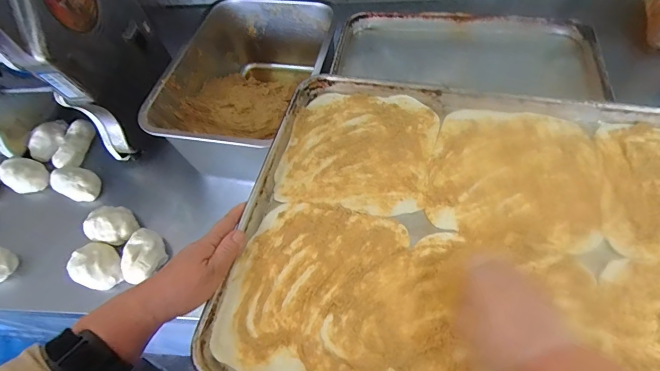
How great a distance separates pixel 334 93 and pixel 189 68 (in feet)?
0.97

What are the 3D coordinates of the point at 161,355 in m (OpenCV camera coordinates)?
(-0.261, 0.267, 0.586)

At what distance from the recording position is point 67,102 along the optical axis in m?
0.60

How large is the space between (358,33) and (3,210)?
0.71 m

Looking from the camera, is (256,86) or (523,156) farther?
(256,86)

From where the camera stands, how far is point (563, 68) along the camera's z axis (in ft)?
1.86

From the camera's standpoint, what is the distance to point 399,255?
0.39 m

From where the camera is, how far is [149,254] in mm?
584

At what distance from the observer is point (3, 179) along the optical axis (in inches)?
27.28

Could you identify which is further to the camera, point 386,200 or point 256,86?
point 256,86

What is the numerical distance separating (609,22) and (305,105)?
0.90 m

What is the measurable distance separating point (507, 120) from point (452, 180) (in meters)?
0.12

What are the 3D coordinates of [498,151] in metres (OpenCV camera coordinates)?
(0.215, -0.043, 0.448)

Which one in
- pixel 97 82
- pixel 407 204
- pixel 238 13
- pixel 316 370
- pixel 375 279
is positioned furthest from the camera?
pixel 238 13

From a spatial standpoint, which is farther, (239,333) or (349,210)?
(349,210)

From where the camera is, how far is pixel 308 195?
0.45 m

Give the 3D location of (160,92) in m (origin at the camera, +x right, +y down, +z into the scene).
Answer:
(-0.278, -0.153, 0.624)

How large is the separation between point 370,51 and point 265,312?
1.533 feet

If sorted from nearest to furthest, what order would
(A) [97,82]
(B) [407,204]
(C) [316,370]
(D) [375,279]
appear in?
(C) [316,370] → (D) [375,279] → (B) [407,204] → (A) [97,82]

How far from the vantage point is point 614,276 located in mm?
351

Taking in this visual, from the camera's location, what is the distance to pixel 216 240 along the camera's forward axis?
0.40 meters

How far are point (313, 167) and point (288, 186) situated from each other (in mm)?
40

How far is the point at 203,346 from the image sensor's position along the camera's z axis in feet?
1.20
